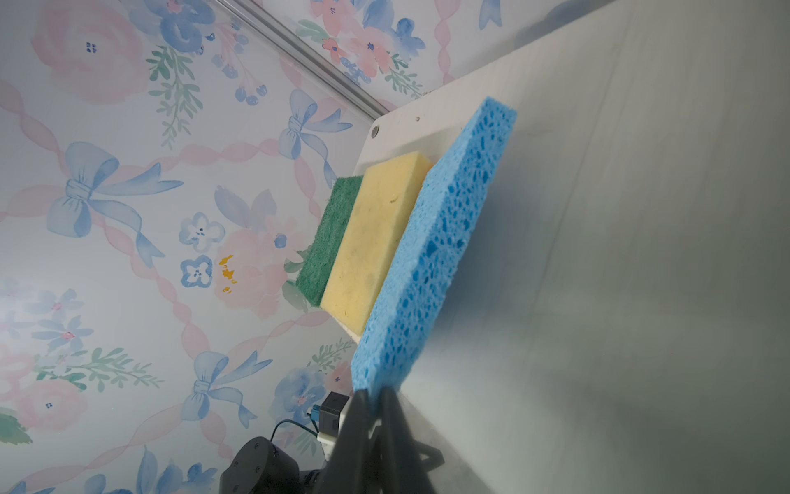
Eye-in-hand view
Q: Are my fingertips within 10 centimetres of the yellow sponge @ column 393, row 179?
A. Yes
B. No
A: B. No
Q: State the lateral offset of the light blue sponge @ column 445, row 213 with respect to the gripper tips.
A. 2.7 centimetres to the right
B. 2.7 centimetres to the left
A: A. 2.7 centimetres to the right
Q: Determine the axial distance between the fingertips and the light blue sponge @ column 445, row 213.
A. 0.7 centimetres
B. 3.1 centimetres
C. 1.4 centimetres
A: B. 3.1 centimetres
